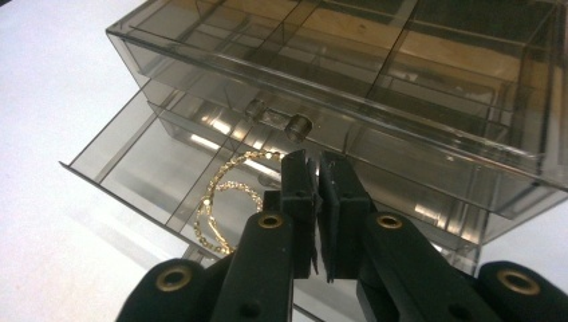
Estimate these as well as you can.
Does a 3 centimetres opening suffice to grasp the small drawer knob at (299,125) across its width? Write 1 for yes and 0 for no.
1
